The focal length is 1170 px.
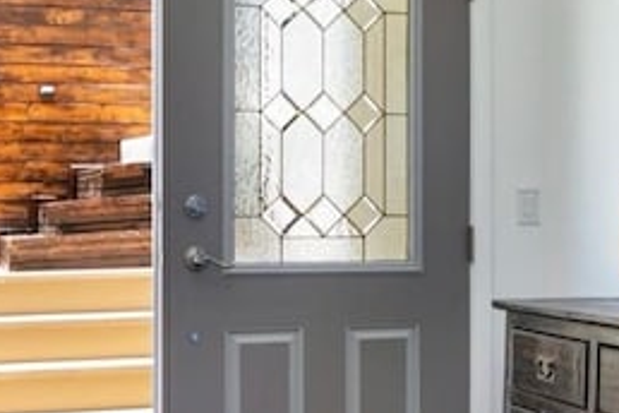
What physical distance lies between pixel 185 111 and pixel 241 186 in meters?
0.27

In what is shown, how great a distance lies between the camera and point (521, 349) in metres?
2.79

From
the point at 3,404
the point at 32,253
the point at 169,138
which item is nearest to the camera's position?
the point at 169,138

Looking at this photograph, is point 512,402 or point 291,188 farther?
point 291,188

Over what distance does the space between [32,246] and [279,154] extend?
2.17 meters

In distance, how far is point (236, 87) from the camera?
3.42 m

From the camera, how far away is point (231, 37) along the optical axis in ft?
11.2

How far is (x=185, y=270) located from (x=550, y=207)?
44.8 inches

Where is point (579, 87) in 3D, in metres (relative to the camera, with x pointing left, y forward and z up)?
(-0.81, 3.47, 0.35)

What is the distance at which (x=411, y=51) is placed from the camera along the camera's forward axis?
3534 mm

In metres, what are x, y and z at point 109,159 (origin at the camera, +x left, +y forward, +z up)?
(1.06, 6.32, 0.25)

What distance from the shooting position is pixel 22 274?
491cm

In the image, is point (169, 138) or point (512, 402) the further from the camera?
point (169, 138)

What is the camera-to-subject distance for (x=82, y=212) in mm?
5535

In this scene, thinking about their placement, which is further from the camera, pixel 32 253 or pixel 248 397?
pixel 32 253

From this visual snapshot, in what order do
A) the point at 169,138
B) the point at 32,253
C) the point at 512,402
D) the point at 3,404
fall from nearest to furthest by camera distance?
the point at 512,402
the point at 169,138
the point at 3,404
the point at 32,253

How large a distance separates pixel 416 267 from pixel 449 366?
1.05 feet

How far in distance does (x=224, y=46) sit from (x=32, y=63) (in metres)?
2.98

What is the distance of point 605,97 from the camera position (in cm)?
334

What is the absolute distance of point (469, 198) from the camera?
3574mm

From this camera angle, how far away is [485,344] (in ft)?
11.7

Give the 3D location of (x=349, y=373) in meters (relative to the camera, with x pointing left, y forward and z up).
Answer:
(-0.12, 3.49, -0.50)

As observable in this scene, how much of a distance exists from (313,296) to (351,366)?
0.24 m
